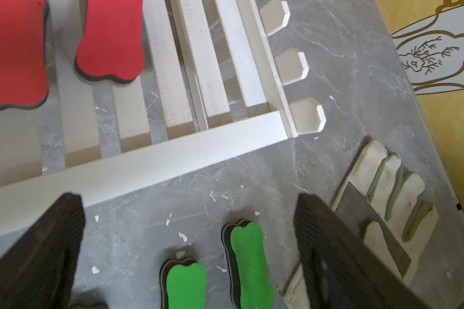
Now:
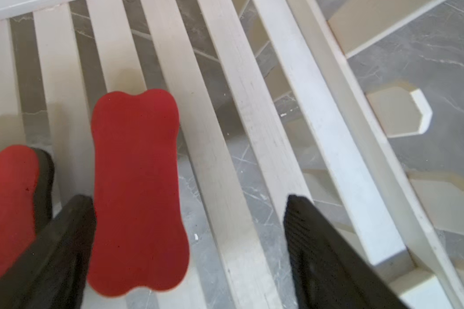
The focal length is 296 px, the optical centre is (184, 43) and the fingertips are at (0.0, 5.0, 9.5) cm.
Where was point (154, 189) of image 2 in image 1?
[125, 24]
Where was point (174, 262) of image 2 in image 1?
[133, 65]
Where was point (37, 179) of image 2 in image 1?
[45, 1]
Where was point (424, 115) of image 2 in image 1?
[286, 13]
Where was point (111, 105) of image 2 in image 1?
out of view
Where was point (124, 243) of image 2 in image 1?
[103, 49]
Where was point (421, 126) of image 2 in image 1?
[284, 21]
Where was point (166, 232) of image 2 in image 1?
[131, 48]
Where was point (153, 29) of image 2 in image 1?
out of view
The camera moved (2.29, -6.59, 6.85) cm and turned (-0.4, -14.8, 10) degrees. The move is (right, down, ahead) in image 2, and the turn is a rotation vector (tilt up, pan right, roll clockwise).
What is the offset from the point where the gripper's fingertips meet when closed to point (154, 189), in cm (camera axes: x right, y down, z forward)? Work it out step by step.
Match in image 1: (125, 24)
Lens distortion: small
With the camera's turn undone = (125, 24) rotated by (0.4, 14.8, -10) degrees = (199, 26)
Shift in y = 26 - 189 = -163 px
Pixels from centre = 26 - 43 = -17 px
Depth = (focal length * move down - pixels from centre * move ahead) / shift = (296 * (-6.59) - (-17) * 6.85) / (-163) = (-1950.64 - (-116.45)) / (-163) = -1834.19 / (-163) = 11.3 cm
Right of the camera: about -1.1 cm
Down from the camera: about 5.2 cm
Offset = (right, down, depth) - fingertips = (-1.1, 5.2, 11.3) - (0.0, 5.0, 9.5) = (-1.1, 0.2, 1.8) cm
Would closing now pinch that exact spot? maybe
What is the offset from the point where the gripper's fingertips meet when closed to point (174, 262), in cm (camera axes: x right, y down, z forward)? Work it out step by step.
Match in image 1: (133, 65)
Lens distortion: small
With the camera's turn undone = (133, 65) rotated by (0.4, 14.8, -10) degrees = (214, 65)
Shift in y = 65 - 262 = -197 px
Pixels from centre = 65 - 43 = 22 px
Depth = (focal length * move down - pixels from centre * move ahead) / shift = (296 * (-6.59) - 22 * 6.85) / (-197) = (-1950.64 - 150.7) / (-197) = -2101.34 / (-197) = 10.7 cm
Right of the camera: about -0.4 cm
Down from the camera: about 7.4 cm
Offset = (right, down, depth) - fingertips = (-0.4, 7.4, 10.7) - (0.0, 5.0, 9.5) = (-0.4, 2.4, 1.2) cm
Would closing now pinch that exact spot? no
